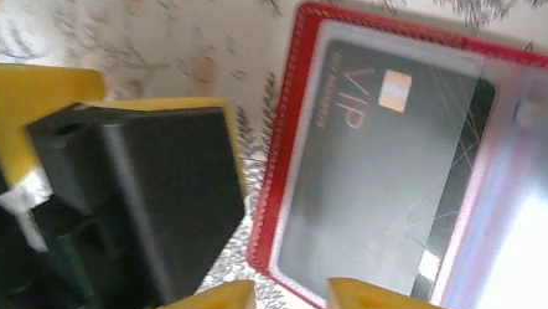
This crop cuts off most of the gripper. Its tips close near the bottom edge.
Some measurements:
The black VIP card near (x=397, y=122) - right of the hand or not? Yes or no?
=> Yes
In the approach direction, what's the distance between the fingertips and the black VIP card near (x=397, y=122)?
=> 6.0 cm
